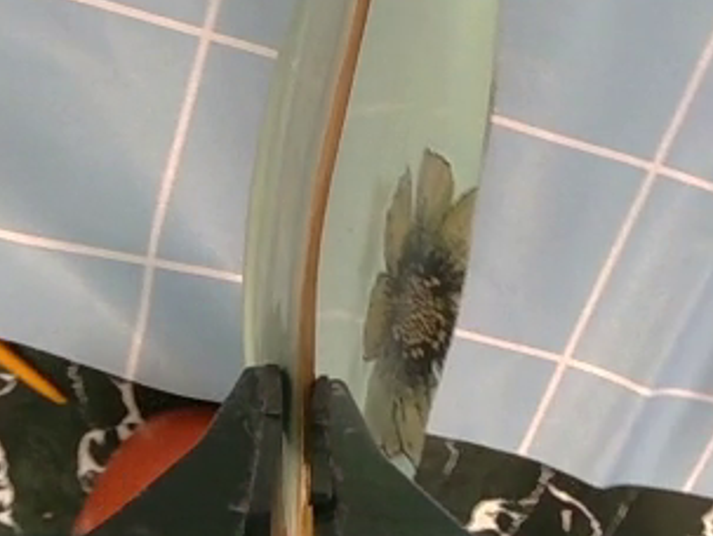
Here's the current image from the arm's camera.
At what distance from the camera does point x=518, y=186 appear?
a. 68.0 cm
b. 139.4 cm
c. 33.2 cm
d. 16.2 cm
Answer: c
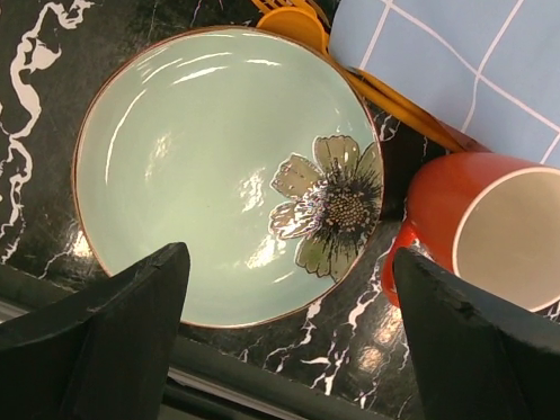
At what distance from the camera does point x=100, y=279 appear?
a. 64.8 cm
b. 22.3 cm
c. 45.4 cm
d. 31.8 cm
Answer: d
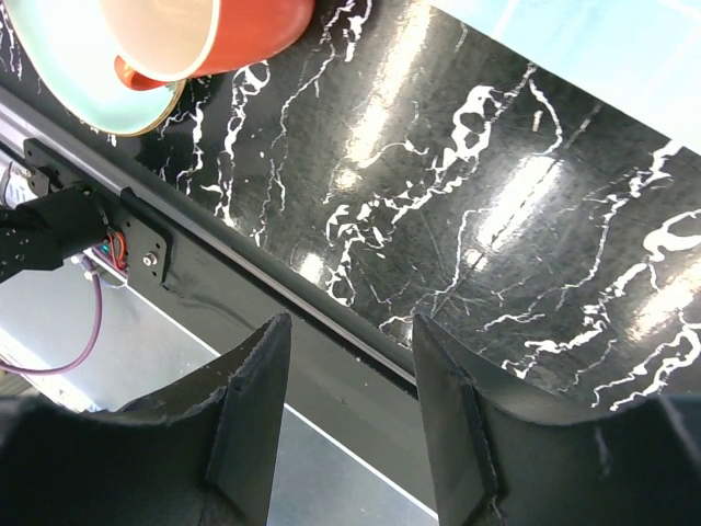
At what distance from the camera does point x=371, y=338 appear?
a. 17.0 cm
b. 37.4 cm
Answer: b
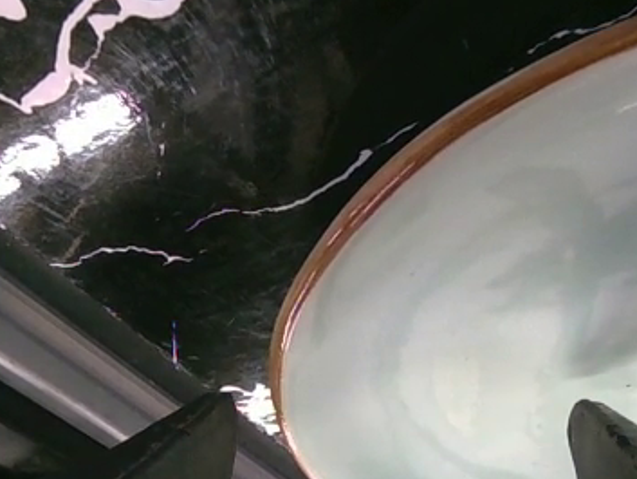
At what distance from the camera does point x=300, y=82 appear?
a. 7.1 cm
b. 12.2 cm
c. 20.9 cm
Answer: b
